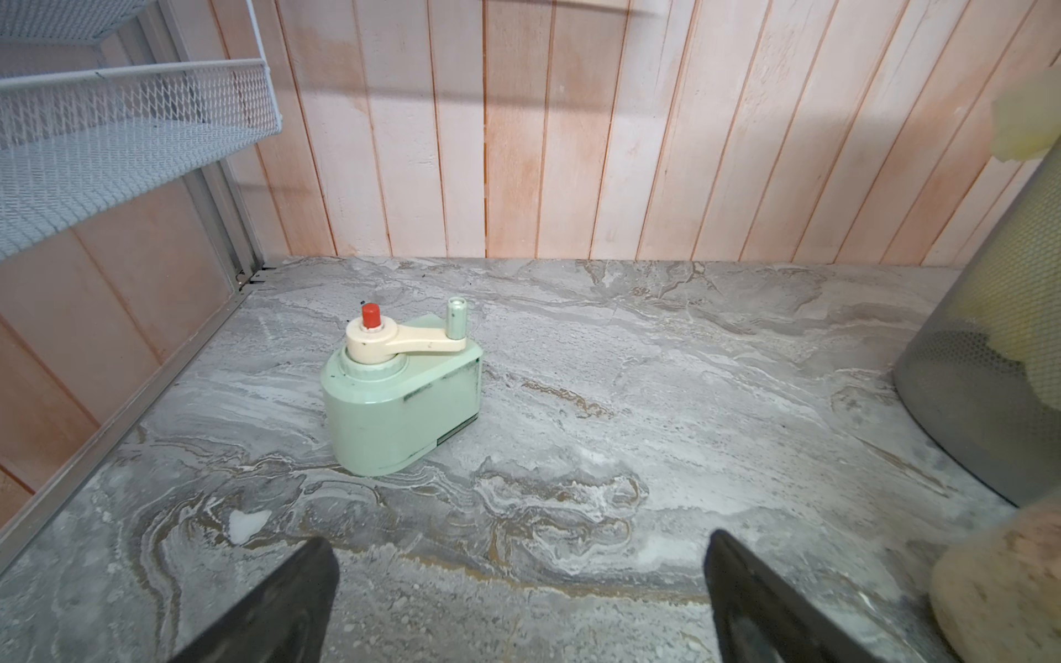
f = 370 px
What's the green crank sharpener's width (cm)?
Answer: Somewhere near 8.7 cm.
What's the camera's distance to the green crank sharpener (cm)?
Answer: It's roughly 19.4 cm from the lens.
